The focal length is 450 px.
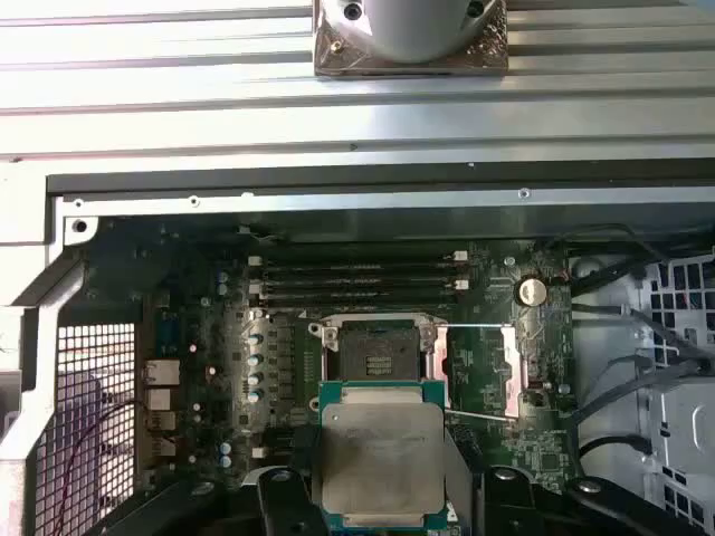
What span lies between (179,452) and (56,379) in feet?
0.454

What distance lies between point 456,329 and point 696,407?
14.5cm

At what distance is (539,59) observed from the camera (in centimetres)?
36.2

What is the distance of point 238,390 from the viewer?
0.326 metres

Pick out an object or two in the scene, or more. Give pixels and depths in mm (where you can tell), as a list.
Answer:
- thin wire lever [480,414]
- cpu cover [480,362]: 325 mm

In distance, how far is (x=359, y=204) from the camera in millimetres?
185

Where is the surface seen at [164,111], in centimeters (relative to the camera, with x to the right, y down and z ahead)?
(-16.0, -13.6, 37.0)

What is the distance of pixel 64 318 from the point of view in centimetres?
22.5

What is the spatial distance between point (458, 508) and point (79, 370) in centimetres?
21.0

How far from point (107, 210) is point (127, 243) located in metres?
0.053

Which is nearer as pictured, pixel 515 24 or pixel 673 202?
pixel 673 202

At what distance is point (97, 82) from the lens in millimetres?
372

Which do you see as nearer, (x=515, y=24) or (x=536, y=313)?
(x=536, y=313)

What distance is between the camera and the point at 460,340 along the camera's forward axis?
0.326 m

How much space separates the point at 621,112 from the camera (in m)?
0.356

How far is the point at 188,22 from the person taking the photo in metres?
0.375

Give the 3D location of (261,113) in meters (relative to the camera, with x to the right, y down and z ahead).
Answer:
(-0.077, -0.133, 0.368)

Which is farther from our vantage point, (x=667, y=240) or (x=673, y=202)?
(x=667, y=240)
